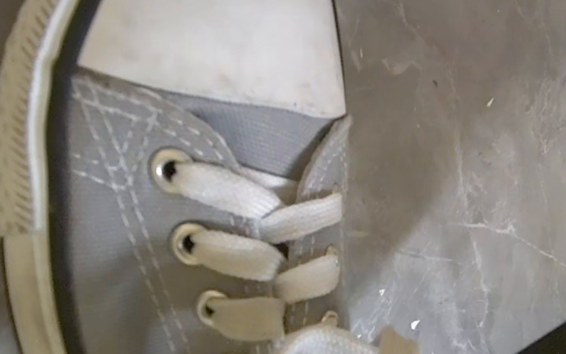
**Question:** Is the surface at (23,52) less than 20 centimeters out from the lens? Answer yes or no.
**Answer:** Yes

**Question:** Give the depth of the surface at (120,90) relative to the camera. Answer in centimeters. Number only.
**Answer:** 10.5

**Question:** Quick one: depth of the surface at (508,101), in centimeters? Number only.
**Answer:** 28.4

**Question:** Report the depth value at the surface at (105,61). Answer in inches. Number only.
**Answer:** 4.1

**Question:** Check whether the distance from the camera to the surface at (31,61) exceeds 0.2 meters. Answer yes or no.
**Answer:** No

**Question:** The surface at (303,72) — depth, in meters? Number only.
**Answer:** 0.123

